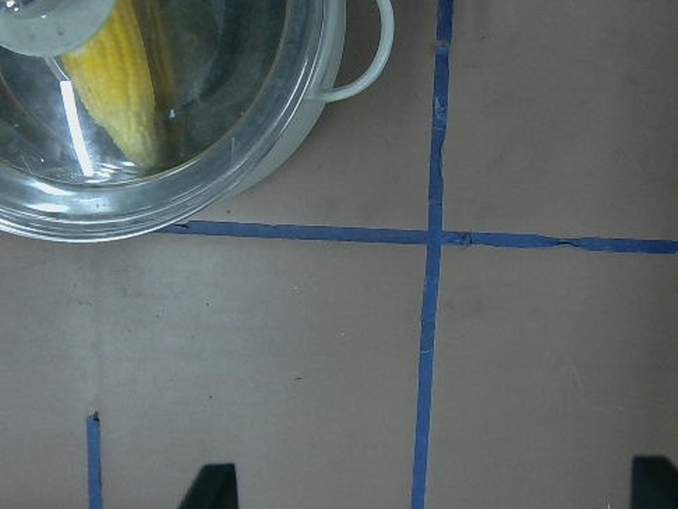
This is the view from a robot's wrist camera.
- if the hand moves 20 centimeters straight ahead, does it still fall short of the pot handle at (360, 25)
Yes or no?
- Yes
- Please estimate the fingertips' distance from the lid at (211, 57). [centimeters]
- 32.2 centimeters
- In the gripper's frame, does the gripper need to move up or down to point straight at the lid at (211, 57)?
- Up
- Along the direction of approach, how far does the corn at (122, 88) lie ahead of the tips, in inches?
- 8.0 inches
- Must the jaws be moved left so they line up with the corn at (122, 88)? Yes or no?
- Yes
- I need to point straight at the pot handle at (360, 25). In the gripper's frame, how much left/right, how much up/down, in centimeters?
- Left: 2.7 centimeters; up: 17.0 centimeters
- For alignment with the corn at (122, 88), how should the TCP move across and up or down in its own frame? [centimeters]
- Left: 15.3 centimeters; up: 11.8 centimeters
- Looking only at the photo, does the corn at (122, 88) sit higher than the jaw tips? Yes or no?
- Yes
